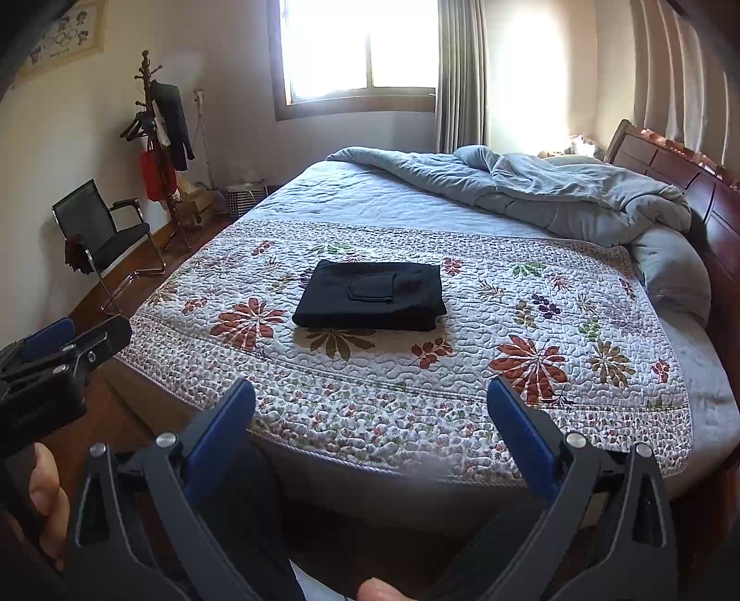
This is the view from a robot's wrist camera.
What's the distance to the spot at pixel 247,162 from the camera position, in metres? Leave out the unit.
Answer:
2.357
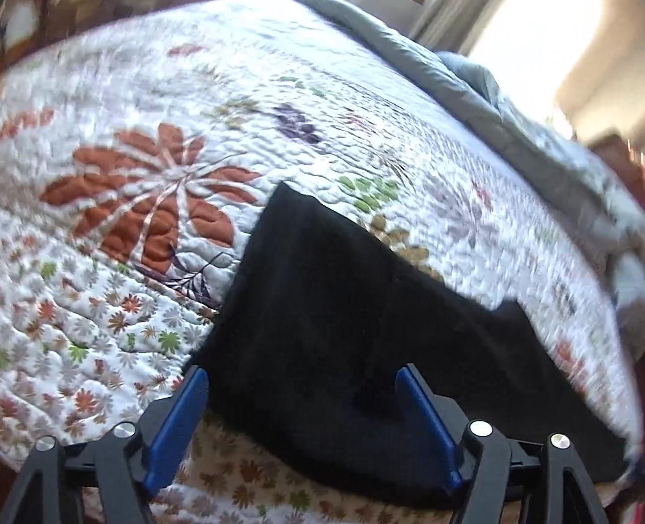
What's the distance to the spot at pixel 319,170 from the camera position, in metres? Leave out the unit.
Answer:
0.318
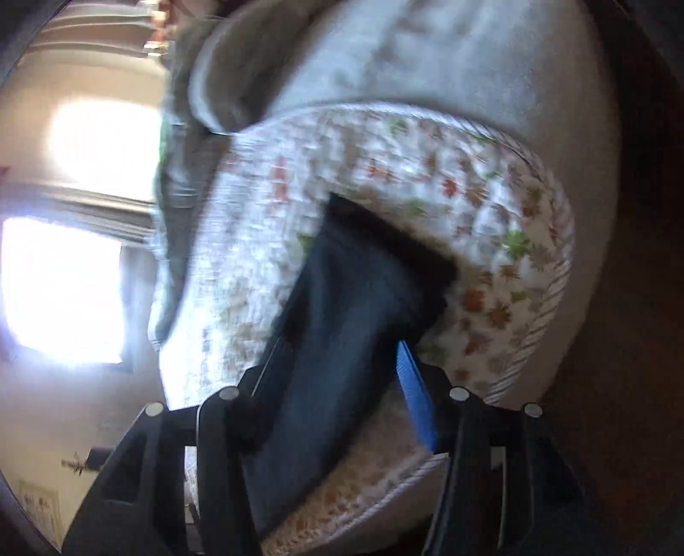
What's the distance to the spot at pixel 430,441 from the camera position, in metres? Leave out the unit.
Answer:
0.062
